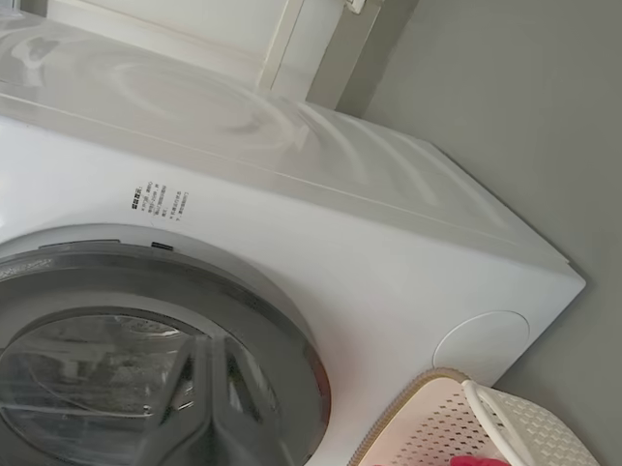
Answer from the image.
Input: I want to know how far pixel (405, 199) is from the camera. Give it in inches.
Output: 20.5
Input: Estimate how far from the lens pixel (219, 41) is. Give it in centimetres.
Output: 110.9
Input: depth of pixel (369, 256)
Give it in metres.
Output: 0.463
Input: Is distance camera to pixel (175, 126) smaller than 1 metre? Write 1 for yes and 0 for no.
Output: 1
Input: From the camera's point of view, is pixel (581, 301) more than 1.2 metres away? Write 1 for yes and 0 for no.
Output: 0
